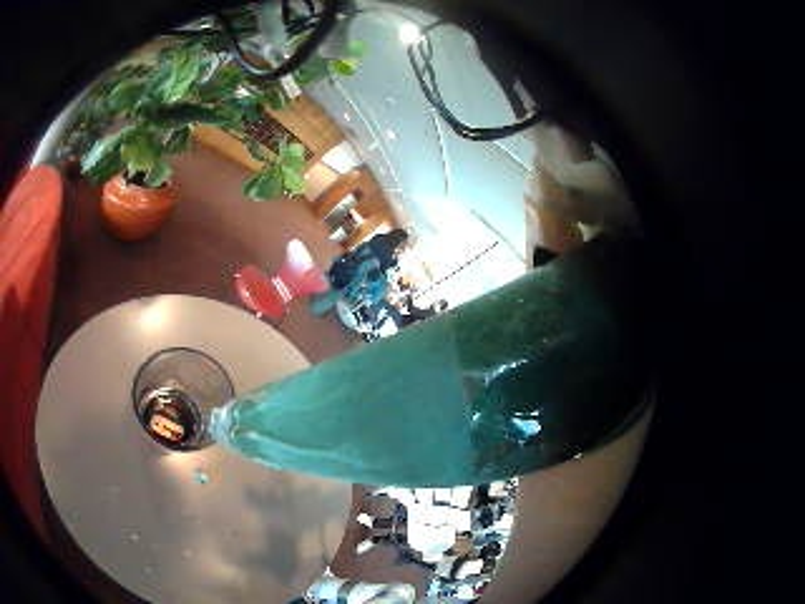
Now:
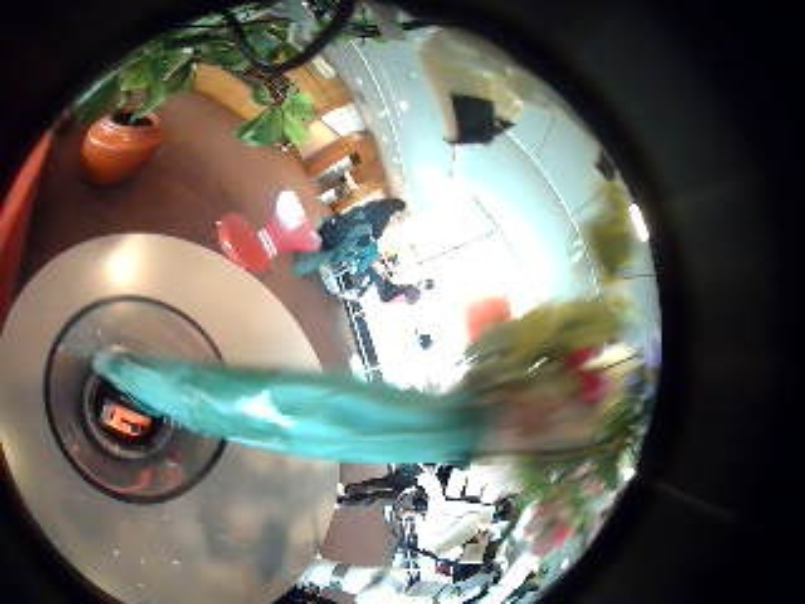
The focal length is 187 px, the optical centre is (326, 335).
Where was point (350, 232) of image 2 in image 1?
[359, 268]
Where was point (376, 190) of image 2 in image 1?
[381, 222]
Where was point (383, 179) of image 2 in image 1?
[387, 211]
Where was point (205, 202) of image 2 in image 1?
[222, 254]
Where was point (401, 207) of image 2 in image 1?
[403, 237]
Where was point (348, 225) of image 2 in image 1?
[355, 262]
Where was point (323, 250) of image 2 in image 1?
[336, 289]
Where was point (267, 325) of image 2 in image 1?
[278, 364]
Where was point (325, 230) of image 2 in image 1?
[336, 269]
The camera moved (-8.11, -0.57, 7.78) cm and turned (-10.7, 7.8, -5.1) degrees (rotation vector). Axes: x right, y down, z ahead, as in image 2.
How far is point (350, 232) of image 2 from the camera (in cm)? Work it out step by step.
Match in image 1: (359, 268)
Lens distortion: too large to triangulate
Depth by eye ≈ 203.3 cm
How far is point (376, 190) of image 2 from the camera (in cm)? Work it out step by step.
Match in image 1: (381, 222)
Lens distortion: too large to triangulate
Depth by eye ≈ 521.1 cm
